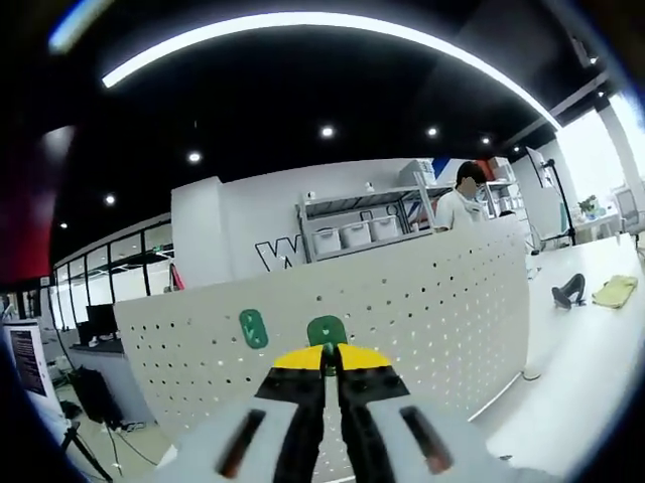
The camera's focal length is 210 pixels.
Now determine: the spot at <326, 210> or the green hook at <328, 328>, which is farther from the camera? The spot at <326, 210>.
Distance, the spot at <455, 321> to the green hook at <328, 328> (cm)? 22.0 centimeters.
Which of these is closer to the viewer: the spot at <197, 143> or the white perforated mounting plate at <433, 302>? The white perforated mounting plate at <433, 302>.
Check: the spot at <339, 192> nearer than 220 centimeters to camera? No.
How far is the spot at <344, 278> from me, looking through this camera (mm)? 230 millimeters.
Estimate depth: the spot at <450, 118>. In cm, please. 261.5 centimeters.
